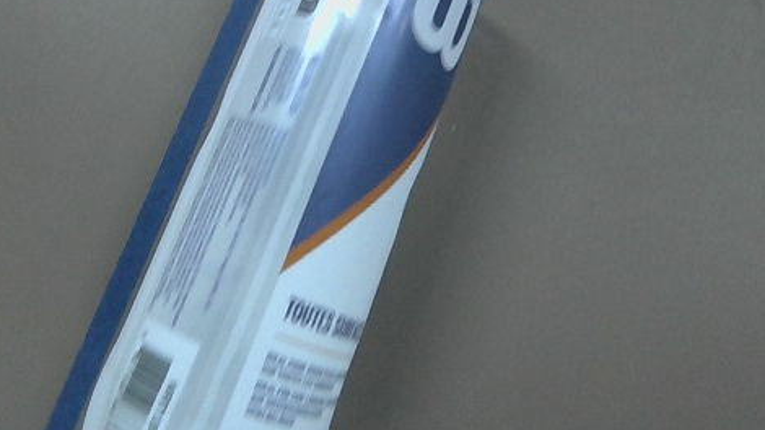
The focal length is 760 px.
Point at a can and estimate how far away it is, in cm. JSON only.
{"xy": [217, 390], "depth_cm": 21.8}
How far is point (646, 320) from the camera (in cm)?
29.9
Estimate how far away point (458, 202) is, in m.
0.306
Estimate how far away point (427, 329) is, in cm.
29.6
